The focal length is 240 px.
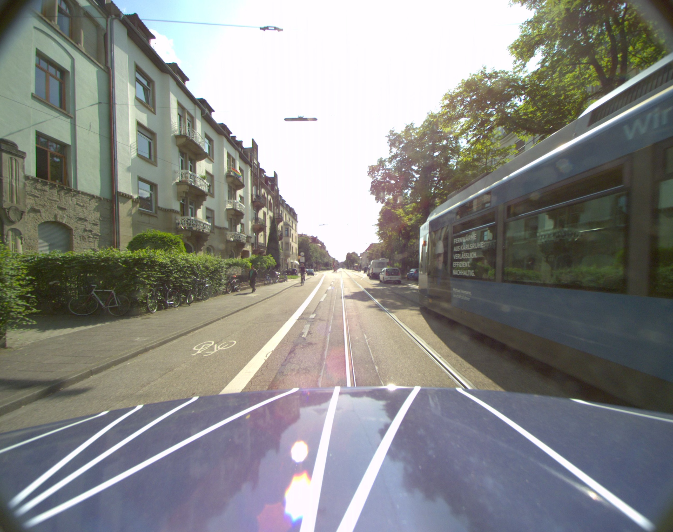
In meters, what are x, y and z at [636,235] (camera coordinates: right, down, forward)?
(4.20, -0.46, 3.33)

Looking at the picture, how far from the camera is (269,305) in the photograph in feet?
35.8

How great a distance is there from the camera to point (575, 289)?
132 inches

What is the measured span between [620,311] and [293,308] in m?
8.92

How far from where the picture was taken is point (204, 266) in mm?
10918

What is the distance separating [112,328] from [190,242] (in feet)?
47.5

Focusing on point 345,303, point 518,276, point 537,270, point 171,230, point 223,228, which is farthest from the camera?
point 223,228

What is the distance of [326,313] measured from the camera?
28.4 ft

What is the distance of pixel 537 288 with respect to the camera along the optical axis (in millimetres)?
3358

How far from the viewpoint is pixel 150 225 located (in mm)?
15632

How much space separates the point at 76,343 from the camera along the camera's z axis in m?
5.32

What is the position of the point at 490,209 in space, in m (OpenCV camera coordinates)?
(2.64, -1.02, 4.08)

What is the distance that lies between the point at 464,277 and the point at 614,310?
2.61 metres

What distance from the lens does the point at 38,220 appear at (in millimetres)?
9789

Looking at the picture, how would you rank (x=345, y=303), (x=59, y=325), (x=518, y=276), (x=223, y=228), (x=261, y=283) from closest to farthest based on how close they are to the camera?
(x=518, y=276) < (x=59, y=325) < (x=345, y=303) < (x=261, y=283) < (x=223, y=228)

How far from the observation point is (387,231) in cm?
3841

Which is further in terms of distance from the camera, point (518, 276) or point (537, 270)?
point (537, 270)

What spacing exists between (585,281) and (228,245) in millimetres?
26940

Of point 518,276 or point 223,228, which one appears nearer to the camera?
point 518,276

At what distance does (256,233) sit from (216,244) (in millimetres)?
12310

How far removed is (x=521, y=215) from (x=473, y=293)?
1702 millimetres

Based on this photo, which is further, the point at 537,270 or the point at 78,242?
the point at 78,242

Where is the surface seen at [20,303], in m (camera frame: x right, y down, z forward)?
(-6.37, 0.70, 4.74)
